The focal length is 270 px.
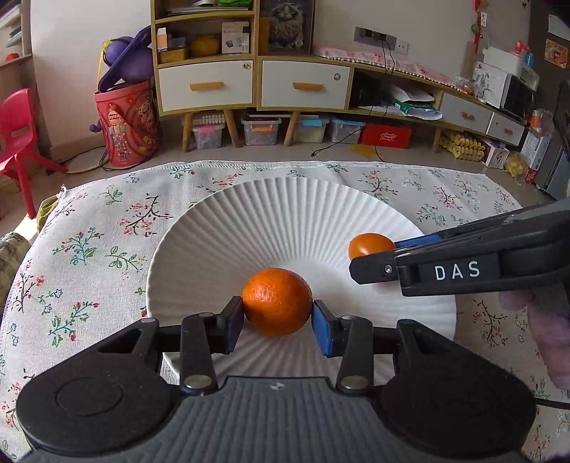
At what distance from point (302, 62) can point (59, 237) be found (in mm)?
978

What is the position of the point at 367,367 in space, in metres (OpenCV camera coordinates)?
(0.026, 0.035, 0.067)

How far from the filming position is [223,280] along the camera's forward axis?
181mm

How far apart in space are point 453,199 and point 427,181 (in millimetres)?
50

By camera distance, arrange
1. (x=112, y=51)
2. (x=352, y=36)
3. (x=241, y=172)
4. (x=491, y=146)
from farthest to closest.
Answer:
(x=491, y=146) → (x=352, y=36) → (x=112, y=51) → (x=241, y=172)

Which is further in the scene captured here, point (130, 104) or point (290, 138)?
point (290, 138)

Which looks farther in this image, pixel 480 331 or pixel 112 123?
pixel 112 123

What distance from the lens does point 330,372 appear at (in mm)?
136

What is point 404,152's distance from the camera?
3.924ft

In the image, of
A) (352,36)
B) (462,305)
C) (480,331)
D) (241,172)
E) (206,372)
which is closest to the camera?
(206,372)

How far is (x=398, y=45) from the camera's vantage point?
1.003 m

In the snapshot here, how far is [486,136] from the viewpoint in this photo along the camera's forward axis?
116.4 cm

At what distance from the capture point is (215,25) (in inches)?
31.16

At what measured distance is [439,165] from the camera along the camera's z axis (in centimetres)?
114.6

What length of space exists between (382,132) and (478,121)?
0.690 m

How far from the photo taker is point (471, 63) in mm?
1033

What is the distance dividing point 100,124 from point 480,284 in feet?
4.104

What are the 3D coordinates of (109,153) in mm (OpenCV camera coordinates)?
(-733, -396, 944)

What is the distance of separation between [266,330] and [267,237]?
0.305 feet

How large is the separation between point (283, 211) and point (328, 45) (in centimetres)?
121.7

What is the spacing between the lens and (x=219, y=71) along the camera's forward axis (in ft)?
2.656

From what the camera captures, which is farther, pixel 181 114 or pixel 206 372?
pixel 181 114

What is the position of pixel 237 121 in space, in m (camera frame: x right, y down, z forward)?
(-0.169, -0.520, 1.034)
